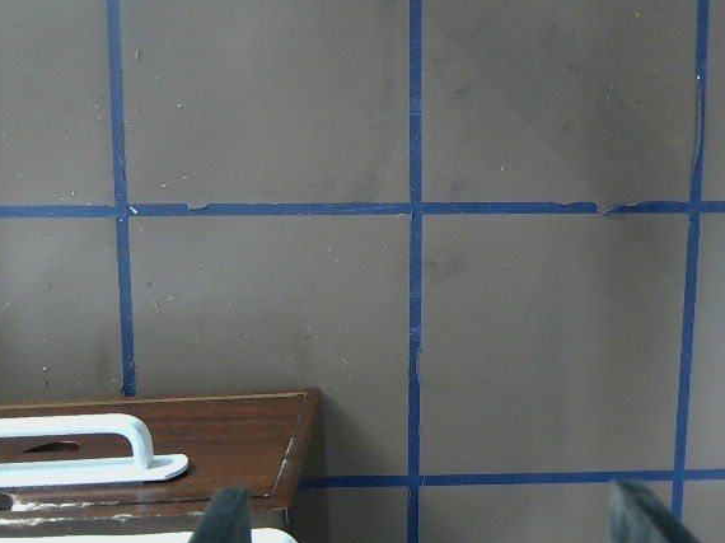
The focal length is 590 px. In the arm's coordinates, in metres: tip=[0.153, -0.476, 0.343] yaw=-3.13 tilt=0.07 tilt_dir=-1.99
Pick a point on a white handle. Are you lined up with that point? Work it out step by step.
White handle: pixel (140, 467)
Going straight down, the gripper lands at: (385, 330)
Offset right in the image ≈ -0.164 m
Offset up in the image ≈ -0.067 m
Image right, in the arm's axes = (cos(yaw), sin(yaw)) = (cos(-3.13), sin(-3.13)) = (-1.000, -0.012)
Image up, in the arm's axes = (-sin(yaw), cos(yaw)) = (0.012, -1.000)
Move = offset right · image right + offset up · image up = -0.164 · (-1.000, -0.012) + (-0.067) · (0.012, -1.000) = (0.163, 0.069) m
New position = tip + move = (0.153, -0.476) + (0.163, 0.069) = (0.316, -0.407) m
Distance to move = √(0.163² + 0.069²) = 0.177 m
Lined up (within 0.02 m)? 0.177 ≥ 0.02, so no
